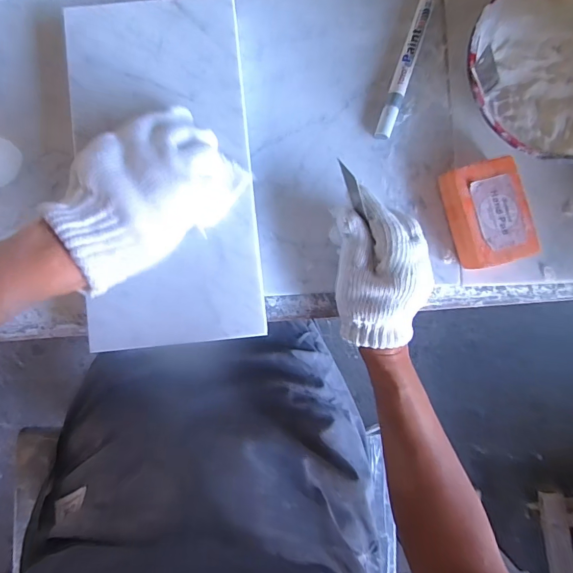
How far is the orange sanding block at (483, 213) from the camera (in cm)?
36.1
